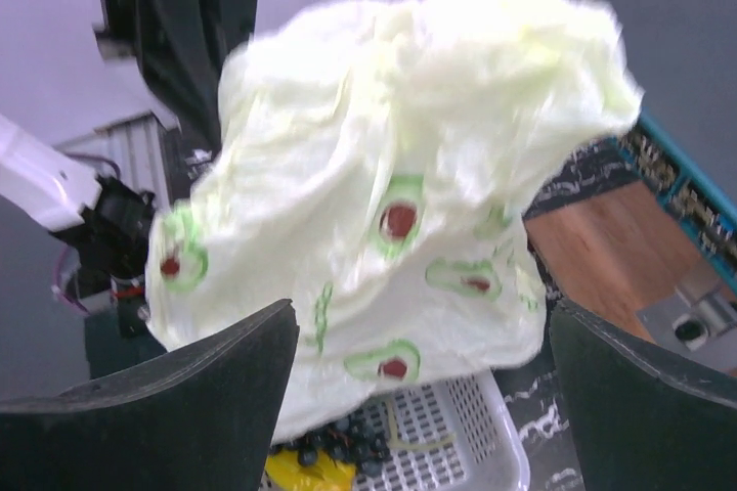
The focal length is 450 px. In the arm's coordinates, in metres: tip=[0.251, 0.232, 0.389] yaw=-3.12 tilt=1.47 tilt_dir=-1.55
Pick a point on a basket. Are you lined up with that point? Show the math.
Basket: pixel (456, 406)
Where the gripper would land if lowered vertically: (433, 469)
Gap right in the picture ≈ 0.025 m
Gap up in the picture ≈ 0.059 m
Picture right, in the arm's axes = (cos(yaw), sin(yaw)) = (cos(-3.12), sin(-3.12)) = (-1.000, -0.022)
Picture up, in the arm's axes = (-sin(yaw), cos(yaw)) = (0.022, -1.000)
Move = gap right · picture right + gap up · picture up = 0.025 · (-1.000, -0.022) + 0.059 · (0.022, -1.000) = (-0.024, -0.060) m
Target = tip + move = (0.251, 0.232) + (-0.024, -0.060) = (0.227, 0.172) m
Length of the move = √((-0.024)² + (-0.060)²) = 0.065 m
Lined up (within 0.02 m)? 0.065 ≥ 0.02, so no
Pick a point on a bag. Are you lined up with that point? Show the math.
Bag: pixel (410, 107)
Where the gripper would land if lowered vertically: (433, 469)
Gap right in the picture ≈ -0.005 m
Gap up in the picture ≈ 0.090 m
Picture right, in the arm's axes = (cos(yaw), sin(yaw)) = (cos(-3.12), sin(-3.12)) = (-1.000, -0.022)
Picture up, in the arm's axes = (-sin(yaw), cos(yaw)) = (0.022, -1.000)
Move = gap right · picture right + gap up · picture up = -0.005 · (-1.000, -0.022) + 0.090 · (0.022, -1.000) = (0.007, -0.090) m
Target = tip + move = (0.251, 0.232) + (0.007, -0.090) = (0.258, 0.142) m
Length of the move = √(0.007² + (-0.090)²) = 0.090 m
Lined up (within 0.02 m)? 0.090 ≥ 0.02, so no
